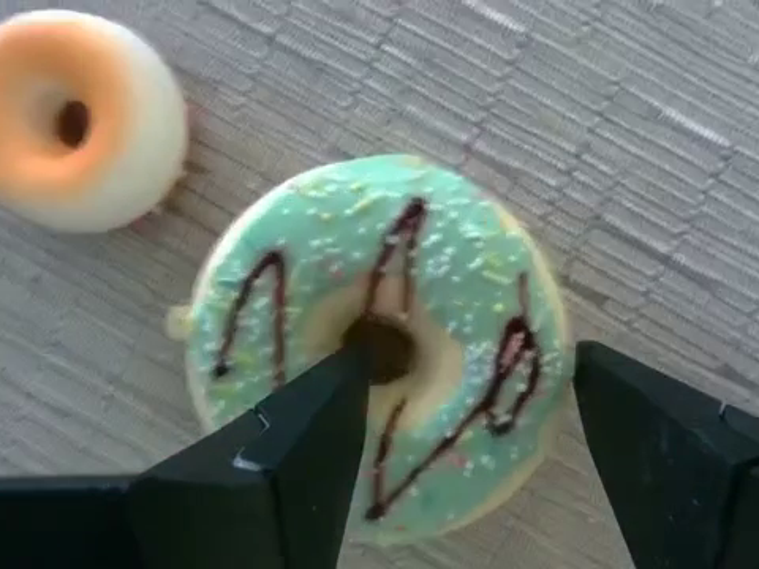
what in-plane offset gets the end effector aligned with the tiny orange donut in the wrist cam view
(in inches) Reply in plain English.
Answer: Getting the TCP in line with the tiny orange donut takes 3.7 in to the left and 2.1 in up.
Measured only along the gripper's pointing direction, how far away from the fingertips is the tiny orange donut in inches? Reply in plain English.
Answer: Only counting the approach direction, the tiny orange donut is forward of the fingertip plane by 1.0 in.
